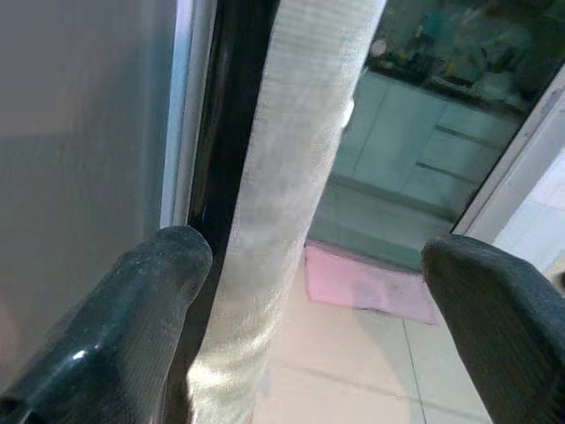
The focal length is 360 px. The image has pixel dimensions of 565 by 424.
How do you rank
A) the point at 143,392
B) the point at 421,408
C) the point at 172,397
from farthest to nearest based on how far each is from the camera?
1. the point at 421,408
2. the point at 172,397
3. the point at 143,392

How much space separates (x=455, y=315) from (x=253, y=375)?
0.323 feet

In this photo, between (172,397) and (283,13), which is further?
(172,397)

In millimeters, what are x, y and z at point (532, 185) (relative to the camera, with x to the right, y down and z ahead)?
(738, -85, 1066)

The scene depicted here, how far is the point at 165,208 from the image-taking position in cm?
11.5

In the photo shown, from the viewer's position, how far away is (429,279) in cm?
9.8

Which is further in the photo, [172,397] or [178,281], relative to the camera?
[172,397]

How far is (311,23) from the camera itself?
3.06 inches

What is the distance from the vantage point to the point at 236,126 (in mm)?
87

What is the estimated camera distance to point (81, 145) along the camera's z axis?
0.102 meters

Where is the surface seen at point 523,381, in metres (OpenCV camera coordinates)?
(0.041, 0.029, 0.062)

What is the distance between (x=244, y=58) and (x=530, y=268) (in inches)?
2.93

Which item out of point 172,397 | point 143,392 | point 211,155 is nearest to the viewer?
point 143,392

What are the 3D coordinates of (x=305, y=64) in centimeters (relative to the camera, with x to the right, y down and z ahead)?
(0.5, -3.4, 8.2)

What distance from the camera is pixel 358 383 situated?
3.205ft

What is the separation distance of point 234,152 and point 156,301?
0.041 m

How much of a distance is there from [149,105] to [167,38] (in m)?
0.018

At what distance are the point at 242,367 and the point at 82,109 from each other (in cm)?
10.8

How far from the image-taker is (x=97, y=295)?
6.2 centimetres

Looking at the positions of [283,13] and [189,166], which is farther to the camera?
[189,166]

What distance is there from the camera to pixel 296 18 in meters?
0.076

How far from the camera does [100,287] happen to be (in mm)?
64
